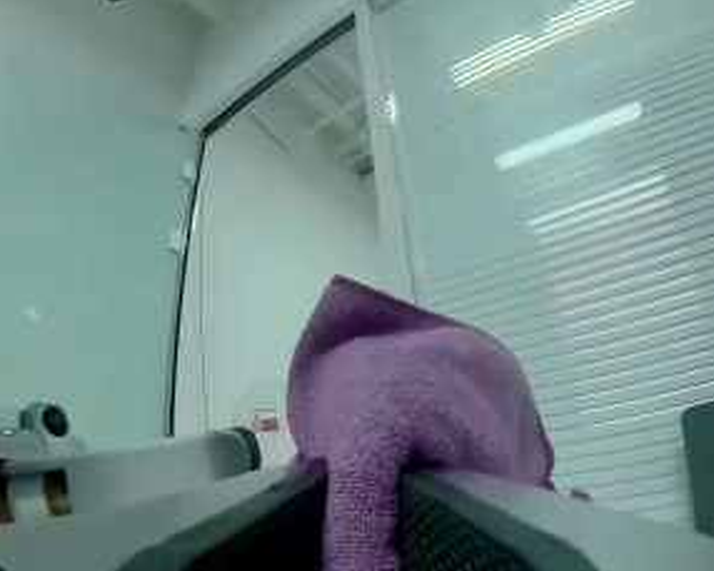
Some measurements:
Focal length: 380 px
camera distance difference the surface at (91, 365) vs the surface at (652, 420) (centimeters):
55.8
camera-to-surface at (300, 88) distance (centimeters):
254.2
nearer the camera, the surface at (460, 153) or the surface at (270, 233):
surface at (460, 153)
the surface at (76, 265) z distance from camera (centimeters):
104.4
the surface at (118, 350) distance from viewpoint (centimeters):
108.8
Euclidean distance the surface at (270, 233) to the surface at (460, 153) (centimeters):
162.2
